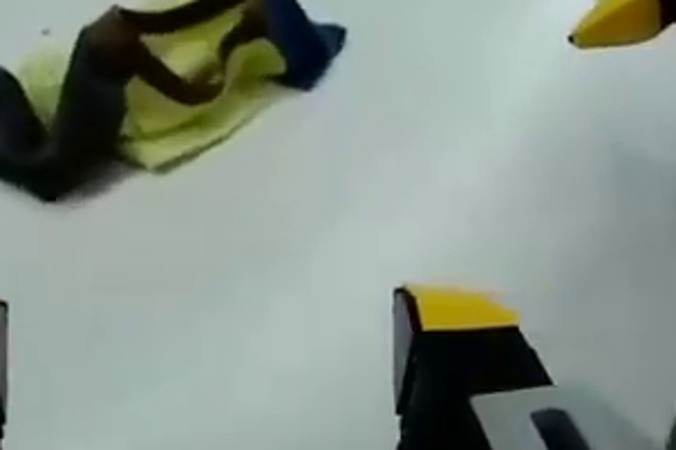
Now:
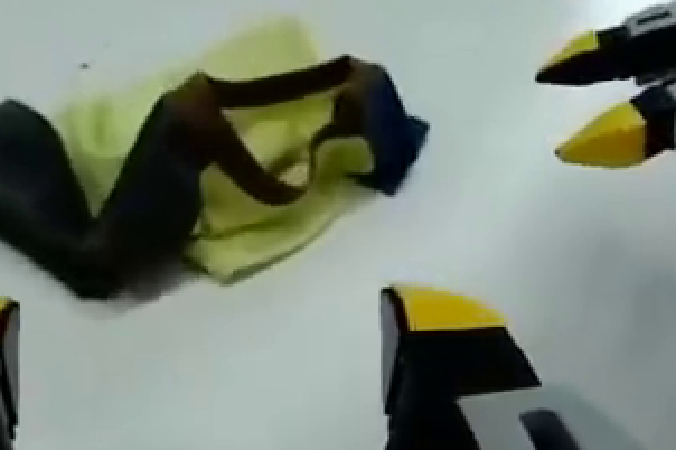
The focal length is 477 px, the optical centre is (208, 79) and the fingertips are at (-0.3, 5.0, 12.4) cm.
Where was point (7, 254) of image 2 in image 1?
out of view
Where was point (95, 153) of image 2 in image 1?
[44, 86]
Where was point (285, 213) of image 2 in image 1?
[205, 112]
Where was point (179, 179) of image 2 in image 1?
[105, 92]
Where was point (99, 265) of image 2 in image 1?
[52, 169]
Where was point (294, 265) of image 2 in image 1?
[219, 153]
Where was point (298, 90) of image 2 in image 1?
[211, 12]
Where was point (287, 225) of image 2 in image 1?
[210, 122]
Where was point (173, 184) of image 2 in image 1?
[99, 97]
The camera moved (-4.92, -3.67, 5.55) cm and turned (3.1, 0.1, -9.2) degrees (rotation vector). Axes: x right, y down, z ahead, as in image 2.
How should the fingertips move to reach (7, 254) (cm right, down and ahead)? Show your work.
Match in image 1: out of view, so can't triangulate
Depth by eye ≈ 24.0 cm
Right of the camera ≈ -11.4 cm
Down from the camera ≈ 9.9 cm
Offset = (right, down, depth) − fingertips = (-11.4, 9.9, 24.0) − (-0.3, 5.0, 12.4) = (-11.1, 4.9, 11.6) cm
Between the fingers? no
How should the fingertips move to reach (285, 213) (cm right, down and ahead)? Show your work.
Match in image 1: (205, 112)
Lens distortion: small
With the camera's turn undone = (205, 112) rotated by (-3.1, -0.1, 9.2) degrees = (197, 137)
Shift in x = 197 − 285 = -88 px
Pixels from centre = 197 − 208 = -11 px
Depth = (focal length × move right − pixels from centre × move ahead) / shift = (477 × (-4.92) − (-11) × 5.55) / (-88) = (-2346.84 − (-61.05)) / (-88) = -2285.79 / (-88) = 26.0 cm
Right of the camera ≈ 4.4 cm
Down from the camera ≈ 7.6 cm
Offset = (right, down, depth) − fingertips = (4.4, 7.6, 26.0) − (-0.3, 5.0, 12.4) = (4.7, 2.6, 13.6) cm
Between the fingers? no
